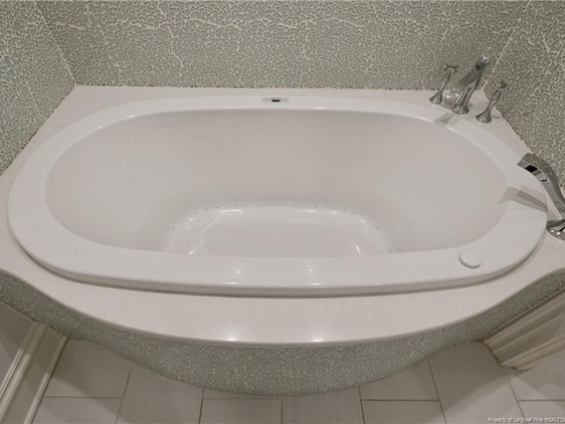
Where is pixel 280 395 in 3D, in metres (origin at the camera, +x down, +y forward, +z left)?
(0.54, 0.97, 0.01)

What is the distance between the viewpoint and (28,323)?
92 centimetres

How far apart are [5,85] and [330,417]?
48.3 inches

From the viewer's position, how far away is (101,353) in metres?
1.04

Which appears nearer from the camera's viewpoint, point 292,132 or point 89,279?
point 89,279

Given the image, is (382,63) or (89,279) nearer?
(89,279)

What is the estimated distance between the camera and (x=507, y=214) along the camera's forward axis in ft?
2.43

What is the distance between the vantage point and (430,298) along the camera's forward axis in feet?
2.02

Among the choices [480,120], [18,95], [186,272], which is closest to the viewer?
[186,272]

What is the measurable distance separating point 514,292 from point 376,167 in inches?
23.7

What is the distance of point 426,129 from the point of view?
3.36ft

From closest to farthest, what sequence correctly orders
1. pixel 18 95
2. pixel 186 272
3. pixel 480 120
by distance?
pixel 186 272
pixel 18 95
pixel 480 120

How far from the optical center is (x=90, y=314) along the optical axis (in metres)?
0.57

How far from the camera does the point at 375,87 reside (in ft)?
3.66

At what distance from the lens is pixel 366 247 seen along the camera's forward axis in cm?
113

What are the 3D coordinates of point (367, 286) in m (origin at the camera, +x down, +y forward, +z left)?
(0.13, 0.60, -0.15)

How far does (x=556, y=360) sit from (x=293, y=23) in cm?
136

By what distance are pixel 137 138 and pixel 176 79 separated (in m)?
0.24

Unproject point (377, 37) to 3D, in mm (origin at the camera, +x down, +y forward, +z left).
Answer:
(-520, 986, -282)

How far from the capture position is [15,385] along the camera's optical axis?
888mm

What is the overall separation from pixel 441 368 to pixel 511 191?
60 centimetres

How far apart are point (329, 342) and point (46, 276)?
1.78ft
